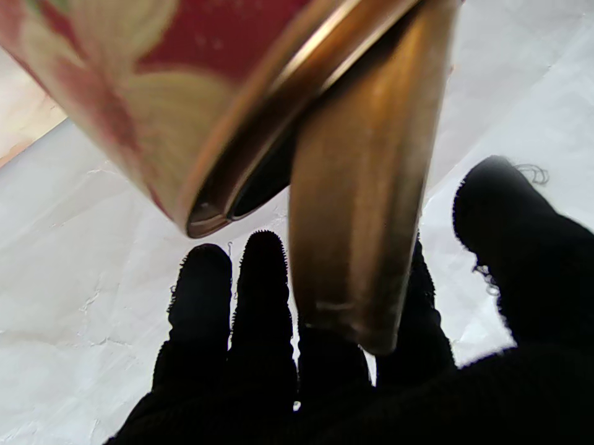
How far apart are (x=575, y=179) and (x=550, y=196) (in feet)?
0.127

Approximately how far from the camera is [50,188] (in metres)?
0.269

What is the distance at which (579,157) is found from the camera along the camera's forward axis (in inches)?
13.29

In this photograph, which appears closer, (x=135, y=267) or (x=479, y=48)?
(x=135, y=267)

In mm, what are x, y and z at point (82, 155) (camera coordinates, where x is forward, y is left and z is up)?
(274, 171, 54)

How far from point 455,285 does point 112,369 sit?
27.8 cm

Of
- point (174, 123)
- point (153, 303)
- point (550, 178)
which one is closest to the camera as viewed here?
point (174, 123)

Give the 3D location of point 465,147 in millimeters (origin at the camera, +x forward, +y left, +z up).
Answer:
(324, -165, 74)

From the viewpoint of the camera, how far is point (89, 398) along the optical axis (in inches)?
9.75

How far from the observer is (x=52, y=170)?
27.1 centimetres

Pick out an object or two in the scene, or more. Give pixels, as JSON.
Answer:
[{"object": "gold lid", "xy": [361, 185]}]

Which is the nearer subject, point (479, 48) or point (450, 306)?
point (450, 306)

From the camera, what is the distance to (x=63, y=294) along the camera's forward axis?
0.851 ft

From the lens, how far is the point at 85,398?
248 mm

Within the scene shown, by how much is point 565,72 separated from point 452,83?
0.141 meters

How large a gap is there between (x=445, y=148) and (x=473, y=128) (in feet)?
0.133

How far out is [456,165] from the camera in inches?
12.49

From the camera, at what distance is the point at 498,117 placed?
1.103 feet
